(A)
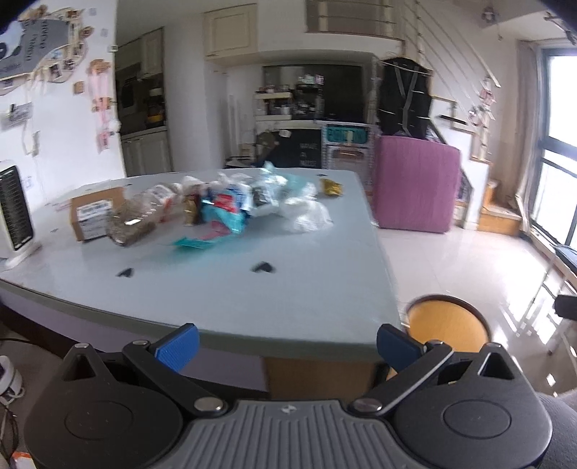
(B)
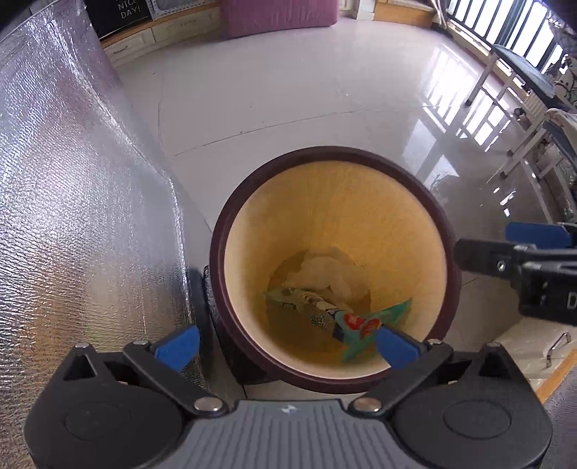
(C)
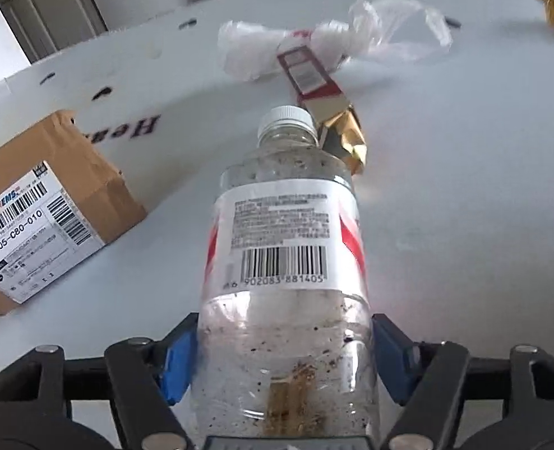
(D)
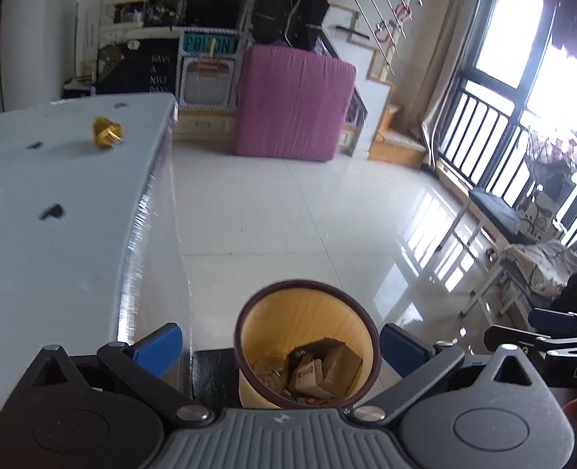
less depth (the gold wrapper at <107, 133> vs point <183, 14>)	gold wrapper at <107, 133>
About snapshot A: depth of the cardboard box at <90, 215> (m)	0.40
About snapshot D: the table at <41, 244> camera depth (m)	0.18
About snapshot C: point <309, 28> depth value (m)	0.41
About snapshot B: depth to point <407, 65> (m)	1.11
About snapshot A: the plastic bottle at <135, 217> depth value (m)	0.39
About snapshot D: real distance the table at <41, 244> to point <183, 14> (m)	2.05
